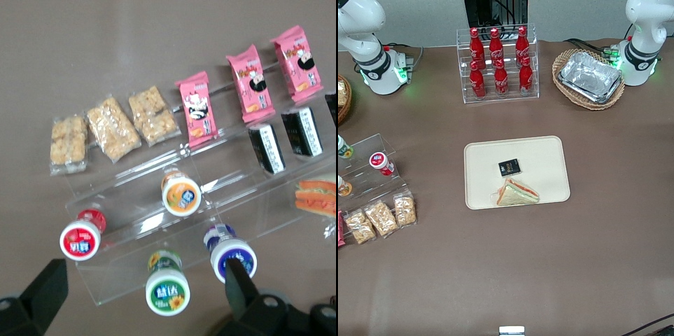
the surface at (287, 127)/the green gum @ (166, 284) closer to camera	The green gum @ (166, 284).
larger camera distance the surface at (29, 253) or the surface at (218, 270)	The surface at (29, 253).
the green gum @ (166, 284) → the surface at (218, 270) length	0.07 m.
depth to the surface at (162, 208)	0.56 m.
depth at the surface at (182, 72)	0.53 m.
